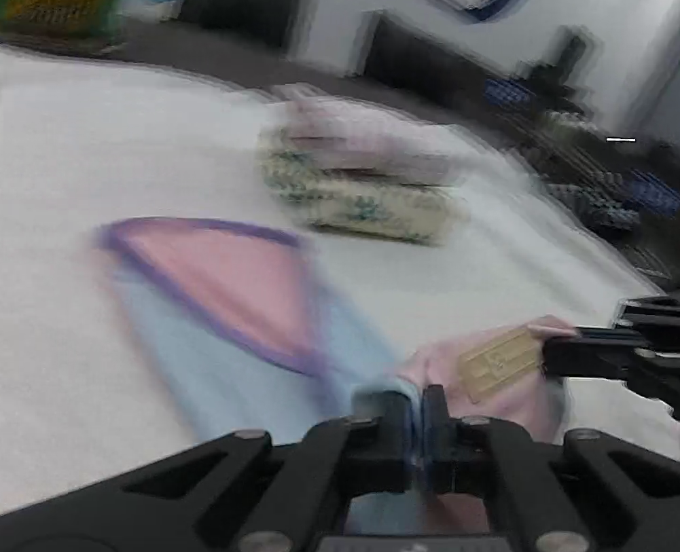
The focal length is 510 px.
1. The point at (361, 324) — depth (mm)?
340 millimetres.
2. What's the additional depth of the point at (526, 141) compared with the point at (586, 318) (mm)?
372 millimetres.
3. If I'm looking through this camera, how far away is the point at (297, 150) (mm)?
448 millimetres.
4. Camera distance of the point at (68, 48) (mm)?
550 millimetres.
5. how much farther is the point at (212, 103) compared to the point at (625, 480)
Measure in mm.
514 millimetres.
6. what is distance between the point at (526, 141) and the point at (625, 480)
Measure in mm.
946 millimetres.
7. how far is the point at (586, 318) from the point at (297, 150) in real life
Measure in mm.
374 millimetres.
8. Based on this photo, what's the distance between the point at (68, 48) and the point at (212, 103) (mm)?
229 millimetres.
